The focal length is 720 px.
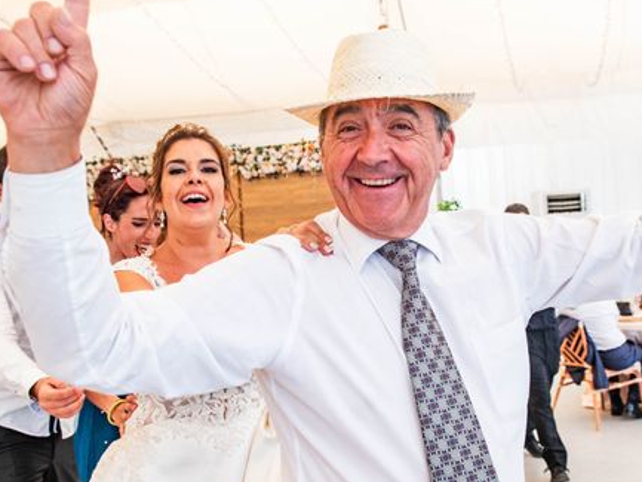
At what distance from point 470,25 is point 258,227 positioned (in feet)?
12.3

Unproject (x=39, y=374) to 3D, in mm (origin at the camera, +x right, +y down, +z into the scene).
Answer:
(-835, 397, 2211)

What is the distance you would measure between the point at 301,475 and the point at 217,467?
0.63 m

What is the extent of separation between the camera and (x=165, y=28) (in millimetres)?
7031

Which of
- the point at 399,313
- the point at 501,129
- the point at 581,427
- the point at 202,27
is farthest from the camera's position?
the point at 501,129

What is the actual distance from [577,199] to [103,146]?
21.4 ft

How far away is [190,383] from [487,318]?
550 mm

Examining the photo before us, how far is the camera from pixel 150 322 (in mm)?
1045

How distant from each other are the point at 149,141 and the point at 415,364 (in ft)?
29.8

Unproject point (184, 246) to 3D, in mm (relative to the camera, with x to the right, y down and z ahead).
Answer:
(-413, 18, 2229)

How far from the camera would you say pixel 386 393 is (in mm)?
1203

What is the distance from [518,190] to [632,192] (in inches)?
61.0

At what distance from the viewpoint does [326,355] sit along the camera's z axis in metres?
1.21

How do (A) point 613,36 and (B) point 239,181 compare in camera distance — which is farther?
(B) point 239,181

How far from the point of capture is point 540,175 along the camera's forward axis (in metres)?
10.1

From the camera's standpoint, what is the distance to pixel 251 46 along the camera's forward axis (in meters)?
7.50

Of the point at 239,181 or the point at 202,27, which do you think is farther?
the point at 239,181

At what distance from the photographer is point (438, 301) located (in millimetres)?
1301

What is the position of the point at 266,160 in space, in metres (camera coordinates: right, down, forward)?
(-0.70, -1.03, 9.39)

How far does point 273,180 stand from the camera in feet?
30.7

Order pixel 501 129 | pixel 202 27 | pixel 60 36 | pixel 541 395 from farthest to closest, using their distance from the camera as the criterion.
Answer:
pixel 501 129
pixel 202 27
pixel 541 395
pixel 60 36

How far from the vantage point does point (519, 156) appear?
33.3 feet

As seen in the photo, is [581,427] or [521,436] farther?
[581,427]
